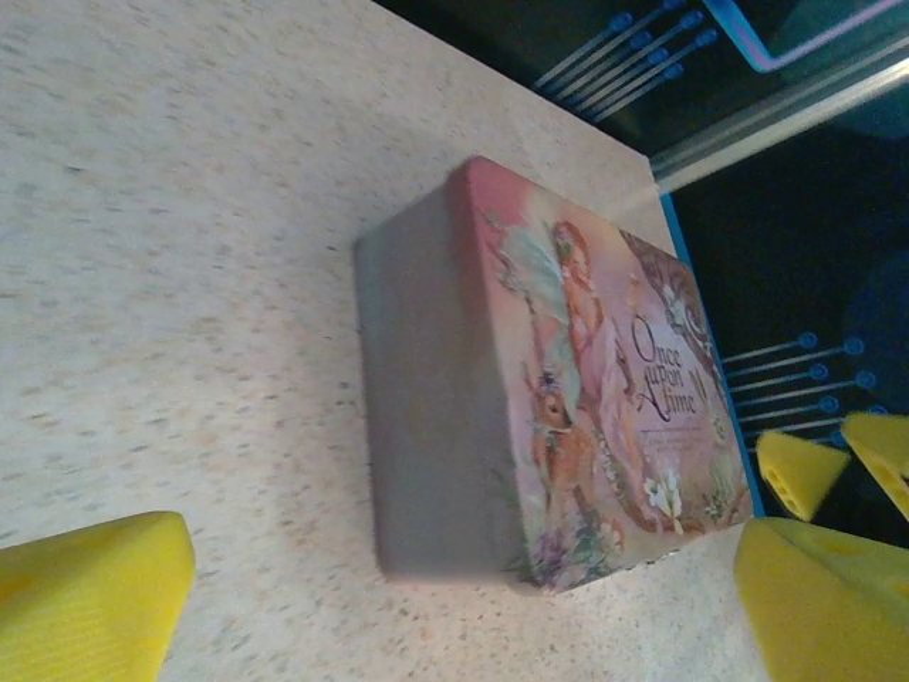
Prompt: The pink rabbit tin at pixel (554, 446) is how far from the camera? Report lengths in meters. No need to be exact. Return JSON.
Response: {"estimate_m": 0.22}

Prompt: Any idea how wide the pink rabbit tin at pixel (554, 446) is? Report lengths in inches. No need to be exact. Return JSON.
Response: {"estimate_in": 7}

